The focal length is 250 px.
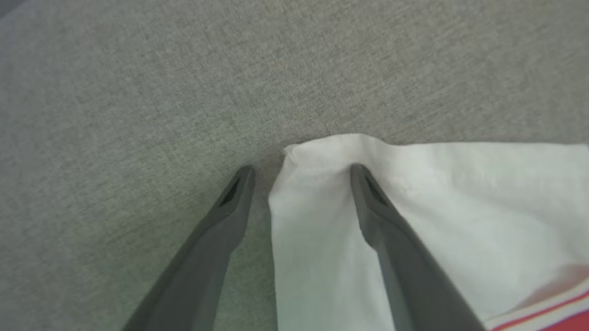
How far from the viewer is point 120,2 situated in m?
0.09

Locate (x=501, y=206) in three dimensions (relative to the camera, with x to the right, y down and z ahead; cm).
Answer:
(8.0, 1.6, 9.3)

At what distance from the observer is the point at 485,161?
9.0 cm

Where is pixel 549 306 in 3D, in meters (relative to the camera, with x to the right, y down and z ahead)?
(0.108, 0.060, 0.099)

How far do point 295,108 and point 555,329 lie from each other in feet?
0.49

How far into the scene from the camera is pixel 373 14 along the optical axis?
0.287 ft

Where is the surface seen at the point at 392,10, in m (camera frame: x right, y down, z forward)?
(0.036, -0.057, 0.087)

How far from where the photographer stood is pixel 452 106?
0.09 m

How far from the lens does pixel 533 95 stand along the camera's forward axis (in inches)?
3.64

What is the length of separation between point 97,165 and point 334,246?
0.10 meters

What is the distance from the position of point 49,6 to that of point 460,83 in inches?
6.37

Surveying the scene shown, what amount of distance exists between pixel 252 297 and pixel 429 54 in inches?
4.58

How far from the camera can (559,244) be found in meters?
0.10

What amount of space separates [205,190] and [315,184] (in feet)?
0.14

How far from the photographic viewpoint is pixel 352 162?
0.09 meters

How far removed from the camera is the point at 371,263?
0.316ft

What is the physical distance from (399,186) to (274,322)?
0.245 feet

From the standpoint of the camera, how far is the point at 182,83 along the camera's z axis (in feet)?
0.29
